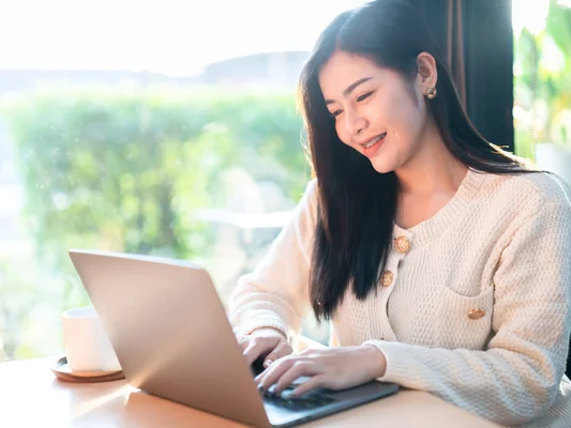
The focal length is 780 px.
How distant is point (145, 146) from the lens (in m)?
2.07

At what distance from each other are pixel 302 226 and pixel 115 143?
1.93 ft

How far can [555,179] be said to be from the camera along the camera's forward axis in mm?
1562

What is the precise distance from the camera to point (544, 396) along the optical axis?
4.32 ft

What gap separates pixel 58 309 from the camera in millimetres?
2011

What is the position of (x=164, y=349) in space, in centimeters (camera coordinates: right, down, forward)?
(-18, 20, 115)

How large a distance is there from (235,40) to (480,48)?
717 mm

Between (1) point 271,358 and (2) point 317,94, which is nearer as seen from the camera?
(1) point 271,358

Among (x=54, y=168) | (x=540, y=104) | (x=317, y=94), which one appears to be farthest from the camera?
(x=540, y=104)

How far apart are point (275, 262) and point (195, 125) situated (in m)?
0.57

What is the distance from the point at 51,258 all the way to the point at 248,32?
800mm

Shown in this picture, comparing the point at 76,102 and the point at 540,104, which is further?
the point at 540,104

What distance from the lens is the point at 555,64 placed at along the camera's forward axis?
253 cm

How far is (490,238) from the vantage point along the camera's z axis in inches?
57.3

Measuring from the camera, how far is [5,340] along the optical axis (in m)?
1.98

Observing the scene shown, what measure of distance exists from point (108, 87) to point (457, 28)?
99cm

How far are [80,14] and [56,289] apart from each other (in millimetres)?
700

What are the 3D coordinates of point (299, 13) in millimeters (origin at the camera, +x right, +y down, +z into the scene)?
(39, -565, 2203)

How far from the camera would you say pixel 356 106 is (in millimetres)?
1572

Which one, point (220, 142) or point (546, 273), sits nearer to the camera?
point (546, 273)

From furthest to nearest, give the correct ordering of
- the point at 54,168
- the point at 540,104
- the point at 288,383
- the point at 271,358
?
1. the point at 540,104
2. the point at 54,168
3. the point at 271,358
4. the point at 288,383

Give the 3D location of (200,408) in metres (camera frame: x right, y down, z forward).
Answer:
(-0.12, 0.29, 1.15)

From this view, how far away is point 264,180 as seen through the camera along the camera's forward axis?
7.24ft
